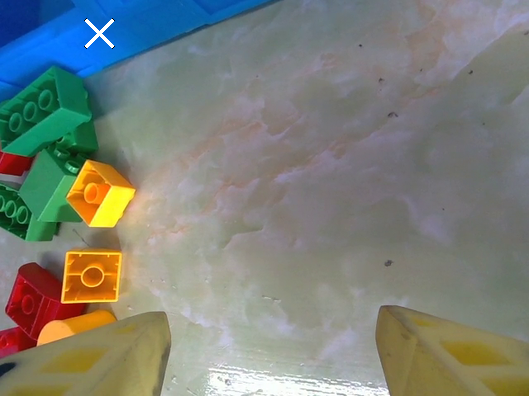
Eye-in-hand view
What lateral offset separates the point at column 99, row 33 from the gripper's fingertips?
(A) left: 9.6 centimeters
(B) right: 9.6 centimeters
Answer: (A)
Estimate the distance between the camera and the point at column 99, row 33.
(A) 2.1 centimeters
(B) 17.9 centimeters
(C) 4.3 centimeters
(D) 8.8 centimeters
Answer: (B)
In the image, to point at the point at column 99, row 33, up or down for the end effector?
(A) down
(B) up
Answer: (B)
